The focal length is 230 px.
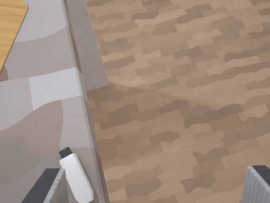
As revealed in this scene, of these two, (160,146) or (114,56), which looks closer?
(160,146)

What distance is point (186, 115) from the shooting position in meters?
1.148

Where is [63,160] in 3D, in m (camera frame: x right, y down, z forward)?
(-0.052, 0.043, 0.168)

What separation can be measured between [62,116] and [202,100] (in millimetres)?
1065

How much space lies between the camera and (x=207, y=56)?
50.14 inches

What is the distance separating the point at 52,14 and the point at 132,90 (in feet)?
3.212

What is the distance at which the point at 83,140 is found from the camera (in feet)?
0.597

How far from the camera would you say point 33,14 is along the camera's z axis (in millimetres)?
231

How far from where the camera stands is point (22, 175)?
17.3cm

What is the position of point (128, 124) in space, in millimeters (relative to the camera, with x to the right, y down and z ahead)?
(-32, 114, 1140)

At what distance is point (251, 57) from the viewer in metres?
1.261

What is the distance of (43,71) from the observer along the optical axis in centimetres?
20.7

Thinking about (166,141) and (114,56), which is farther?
(114,56)

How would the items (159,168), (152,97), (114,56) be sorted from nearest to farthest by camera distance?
1. (159,168)
2. (152,97)
3. (114,56)

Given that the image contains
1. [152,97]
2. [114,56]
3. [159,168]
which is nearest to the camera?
[159,168]

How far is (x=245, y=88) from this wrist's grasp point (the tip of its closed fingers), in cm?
123.6

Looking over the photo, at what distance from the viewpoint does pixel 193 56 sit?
4.186 ft

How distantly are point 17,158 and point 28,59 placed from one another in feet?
0.294

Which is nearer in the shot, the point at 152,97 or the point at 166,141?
the point at 166,141

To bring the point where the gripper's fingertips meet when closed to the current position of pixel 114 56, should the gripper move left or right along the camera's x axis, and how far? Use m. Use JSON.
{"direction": "left", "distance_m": 0.124}

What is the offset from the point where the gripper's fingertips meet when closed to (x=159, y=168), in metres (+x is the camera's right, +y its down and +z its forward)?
(0.100, 0.269, 0.958)

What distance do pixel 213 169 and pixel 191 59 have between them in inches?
22.98

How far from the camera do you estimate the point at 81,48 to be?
2.915 ft

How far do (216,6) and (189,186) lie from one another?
3.482ft

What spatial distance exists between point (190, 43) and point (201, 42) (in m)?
0.062

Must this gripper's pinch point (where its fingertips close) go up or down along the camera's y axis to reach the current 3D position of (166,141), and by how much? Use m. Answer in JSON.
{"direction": "down", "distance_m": 0.153}

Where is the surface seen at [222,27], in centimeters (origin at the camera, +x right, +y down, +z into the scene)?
(51.3, -43.2, 134.3)
